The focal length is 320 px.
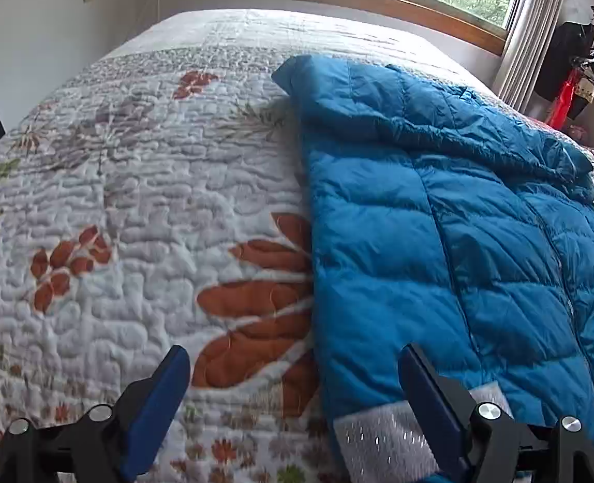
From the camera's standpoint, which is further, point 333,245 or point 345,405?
point 333,245

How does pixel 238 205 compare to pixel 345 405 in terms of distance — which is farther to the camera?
pixel 238 205

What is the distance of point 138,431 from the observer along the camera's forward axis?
66mm

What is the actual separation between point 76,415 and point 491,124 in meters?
0.494

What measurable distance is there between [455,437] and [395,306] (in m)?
0.105

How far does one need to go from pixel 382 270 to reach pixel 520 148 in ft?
0.936

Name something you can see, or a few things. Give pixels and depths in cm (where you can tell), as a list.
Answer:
- floral quilt (113, 220): 22.1 cm
- blue quilted puffer jacket (475, 240): 20.7 cm
- coat rack (577, 64)

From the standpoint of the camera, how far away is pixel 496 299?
0.179m

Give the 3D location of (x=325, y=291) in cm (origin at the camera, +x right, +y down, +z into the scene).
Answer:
(1.5, 2.7, 17.1)

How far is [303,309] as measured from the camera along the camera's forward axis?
189 mm

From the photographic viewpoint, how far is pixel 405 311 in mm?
166

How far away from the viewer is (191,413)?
13.9 centimetres

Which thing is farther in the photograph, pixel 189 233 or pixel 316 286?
pixel 189 233

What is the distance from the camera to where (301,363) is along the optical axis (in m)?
0.165

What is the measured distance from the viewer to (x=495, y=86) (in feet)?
5.464

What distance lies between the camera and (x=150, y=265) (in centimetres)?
19.7

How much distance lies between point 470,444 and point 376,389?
0.074 m

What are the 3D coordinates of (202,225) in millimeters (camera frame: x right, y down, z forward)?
(-69, -12, 224)
